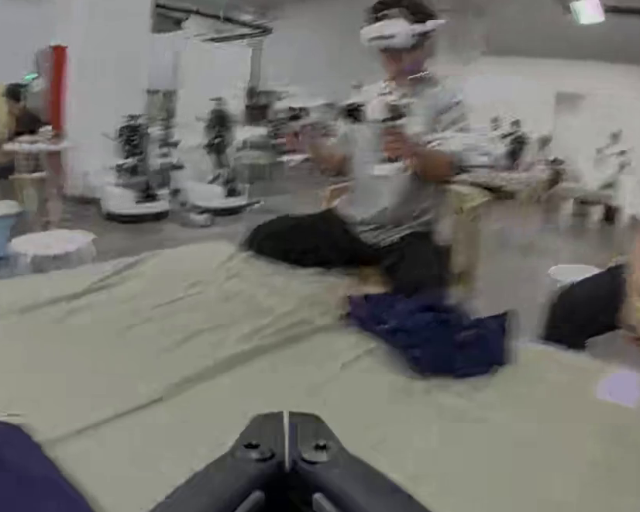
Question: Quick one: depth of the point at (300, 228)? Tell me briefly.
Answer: Looks like 4.8 feet.

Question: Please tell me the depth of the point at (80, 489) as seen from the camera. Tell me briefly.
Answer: The camera is 1.4 feet from the point at (80, 489).

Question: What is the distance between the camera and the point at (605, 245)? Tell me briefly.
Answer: The depth is 15.7 feet.

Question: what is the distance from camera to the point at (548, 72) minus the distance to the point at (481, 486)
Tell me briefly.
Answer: The gap is 23.6 feet.

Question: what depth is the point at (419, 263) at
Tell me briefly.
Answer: It's about 4.0 feet away.

